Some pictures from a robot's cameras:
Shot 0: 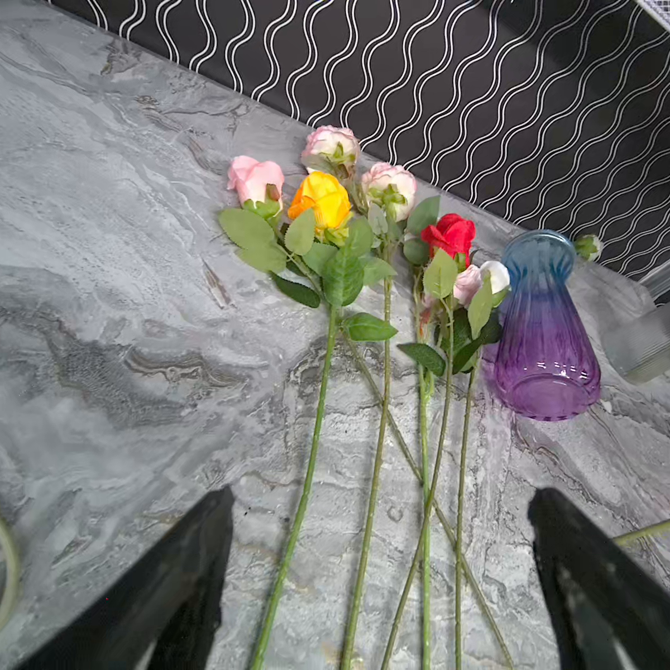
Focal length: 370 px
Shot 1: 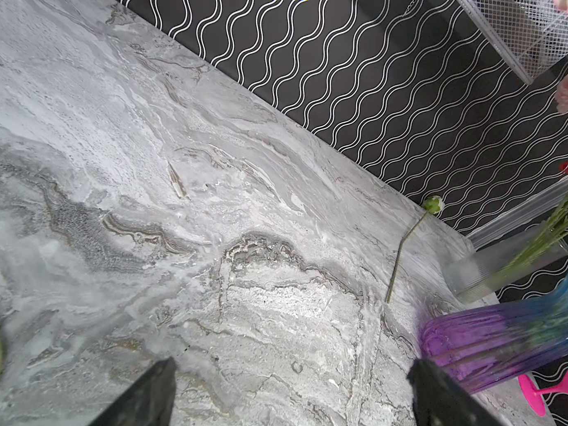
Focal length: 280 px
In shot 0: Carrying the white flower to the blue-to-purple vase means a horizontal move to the right in the frame.
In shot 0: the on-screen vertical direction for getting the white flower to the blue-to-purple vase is down
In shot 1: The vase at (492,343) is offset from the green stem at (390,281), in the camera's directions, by 9.8cm right, 5.9cm down and 11.1cm back.
